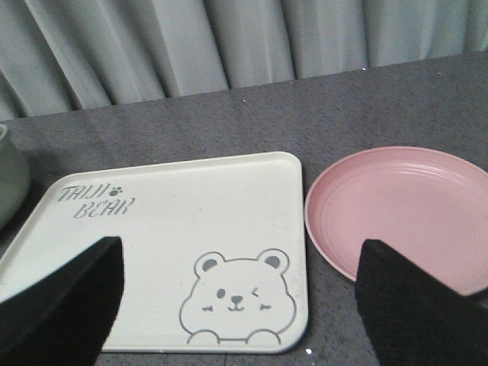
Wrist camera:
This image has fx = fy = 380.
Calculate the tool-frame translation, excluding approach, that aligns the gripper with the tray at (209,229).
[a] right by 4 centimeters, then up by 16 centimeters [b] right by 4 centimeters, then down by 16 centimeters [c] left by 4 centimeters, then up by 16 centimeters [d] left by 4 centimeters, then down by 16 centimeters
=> d
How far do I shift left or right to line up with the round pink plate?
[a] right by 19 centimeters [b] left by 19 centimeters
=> a
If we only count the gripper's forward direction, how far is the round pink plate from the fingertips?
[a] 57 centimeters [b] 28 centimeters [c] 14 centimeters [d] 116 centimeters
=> b
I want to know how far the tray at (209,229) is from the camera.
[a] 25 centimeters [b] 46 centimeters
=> b
